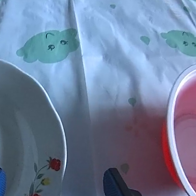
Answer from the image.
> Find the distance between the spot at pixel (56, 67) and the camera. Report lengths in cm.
Its depth is about 18.6 cm.
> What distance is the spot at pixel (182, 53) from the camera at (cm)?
Roughly 21.4 cm.
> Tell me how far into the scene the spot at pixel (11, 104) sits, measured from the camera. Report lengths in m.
Somewhere near 0.150 m.
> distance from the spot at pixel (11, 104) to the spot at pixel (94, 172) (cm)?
My estimate is 8.8 cm.
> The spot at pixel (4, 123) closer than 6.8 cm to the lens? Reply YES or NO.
NO.
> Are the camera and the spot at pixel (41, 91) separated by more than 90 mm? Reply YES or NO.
YES.
